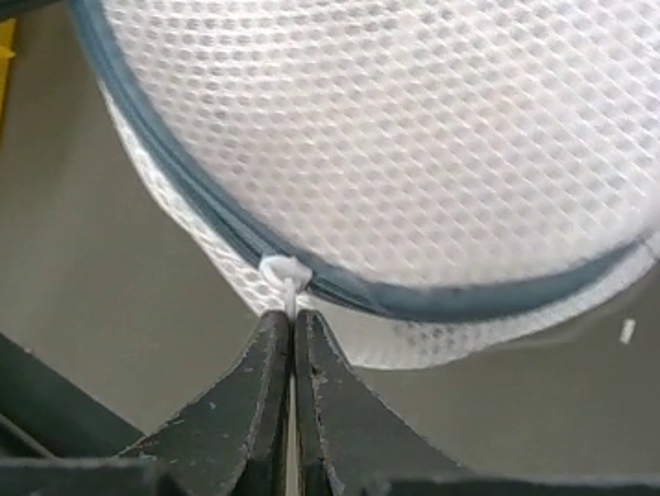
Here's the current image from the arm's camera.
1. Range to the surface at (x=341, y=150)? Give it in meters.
It's 0.155m away.
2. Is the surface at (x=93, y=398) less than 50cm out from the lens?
Yes
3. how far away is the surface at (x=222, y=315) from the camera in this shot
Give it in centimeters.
The surface at (x=222, y=315) sits about 28.2cm away.
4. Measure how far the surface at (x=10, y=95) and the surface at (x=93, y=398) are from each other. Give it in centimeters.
Roughly 14.7cm in a straight line.
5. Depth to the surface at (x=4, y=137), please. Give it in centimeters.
Approximately 33.0cm.
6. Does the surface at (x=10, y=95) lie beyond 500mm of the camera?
No
